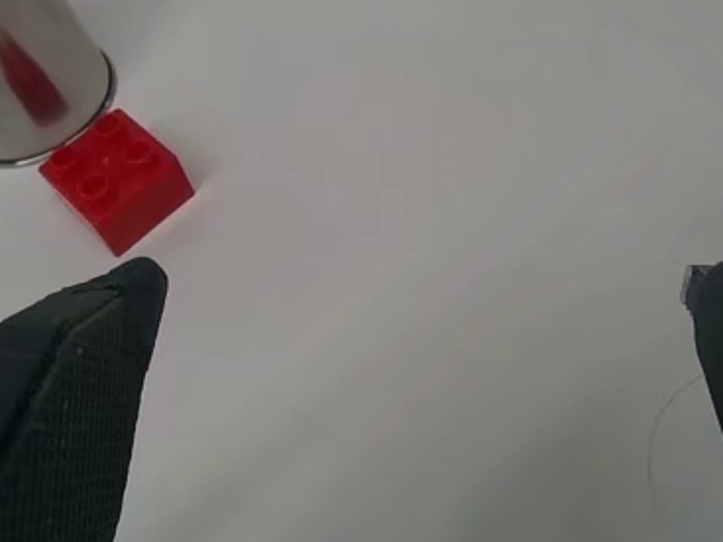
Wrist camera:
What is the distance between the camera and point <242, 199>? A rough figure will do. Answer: 23 cm
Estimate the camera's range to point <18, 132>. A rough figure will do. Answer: 25 cm
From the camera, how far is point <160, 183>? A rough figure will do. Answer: 23 cm
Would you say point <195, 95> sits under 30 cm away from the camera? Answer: yep
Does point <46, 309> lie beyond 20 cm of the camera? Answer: nope
